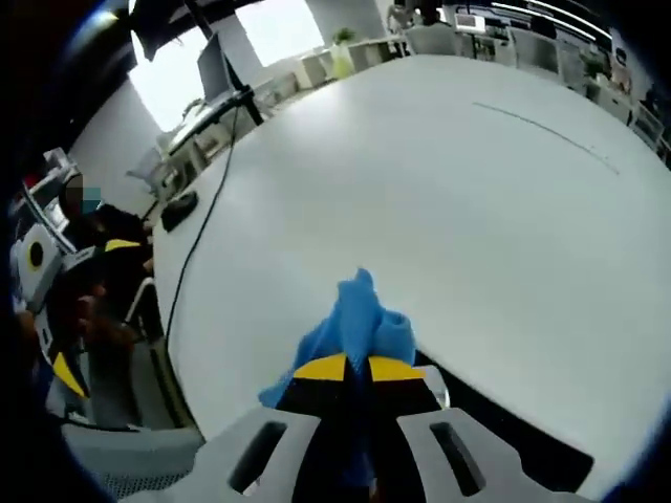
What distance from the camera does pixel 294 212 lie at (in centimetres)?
23.1

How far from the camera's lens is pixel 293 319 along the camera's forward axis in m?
0.164

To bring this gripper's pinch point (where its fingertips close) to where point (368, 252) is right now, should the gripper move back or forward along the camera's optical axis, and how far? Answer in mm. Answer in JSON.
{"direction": "forward", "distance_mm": 51}

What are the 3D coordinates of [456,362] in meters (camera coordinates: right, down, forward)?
(0.070, 0.067, 0.117)

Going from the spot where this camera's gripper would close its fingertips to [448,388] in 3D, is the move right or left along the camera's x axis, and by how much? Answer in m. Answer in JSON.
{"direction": "right", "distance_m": 0.050}

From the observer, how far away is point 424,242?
0.553 feet

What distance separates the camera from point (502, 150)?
0.659ft

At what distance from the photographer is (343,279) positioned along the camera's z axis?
0.171 m

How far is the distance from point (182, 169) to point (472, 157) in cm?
221.0

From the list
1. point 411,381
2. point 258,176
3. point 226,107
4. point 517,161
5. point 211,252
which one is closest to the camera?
point 411,381

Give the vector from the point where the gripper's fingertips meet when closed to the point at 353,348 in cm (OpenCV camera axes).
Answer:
(-0.8, -0.9, -2.2)

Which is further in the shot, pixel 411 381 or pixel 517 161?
pixel 517 161

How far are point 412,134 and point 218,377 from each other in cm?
35.4

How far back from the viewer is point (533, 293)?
11.9cm

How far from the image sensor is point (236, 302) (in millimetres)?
189

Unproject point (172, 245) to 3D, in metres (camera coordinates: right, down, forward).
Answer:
(-0.300, -0.019, 0.295)

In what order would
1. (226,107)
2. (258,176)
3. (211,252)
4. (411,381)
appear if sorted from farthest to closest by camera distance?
(226,107) > (258,176) > (211,252) > (411,381)

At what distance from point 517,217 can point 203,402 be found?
0.332m

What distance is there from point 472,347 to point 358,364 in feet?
0.257

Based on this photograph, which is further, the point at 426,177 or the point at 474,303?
the point at 426,177

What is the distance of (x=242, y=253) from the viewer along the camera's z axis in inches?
8.74

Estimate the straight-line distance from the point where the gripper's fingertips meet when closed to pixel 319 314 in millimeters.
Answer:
47

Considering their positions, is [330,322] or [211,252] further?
[211,252]

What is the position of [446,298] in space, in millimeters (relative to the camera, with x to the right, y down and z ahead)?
(69, 29, 141)

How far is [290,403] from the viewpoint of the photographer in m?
0.066

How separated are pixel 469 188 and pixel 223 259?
0.893 feet

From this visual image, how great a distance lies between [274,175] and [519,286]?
31.7cm
